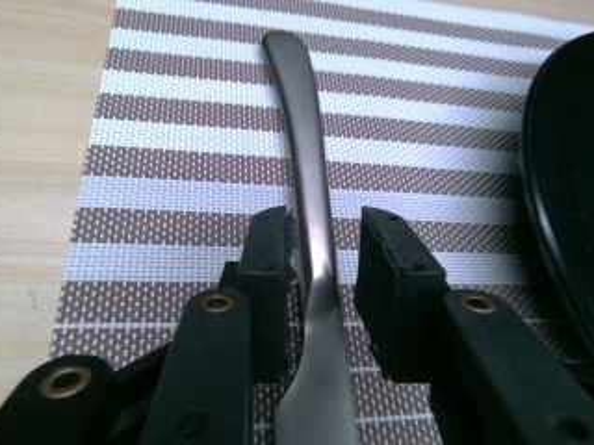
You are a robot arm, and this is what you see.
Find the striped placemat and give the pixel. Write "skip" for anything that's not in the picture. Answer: (177,139)
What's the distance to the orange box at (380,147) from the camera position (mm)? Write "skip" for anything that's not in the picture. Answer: skip
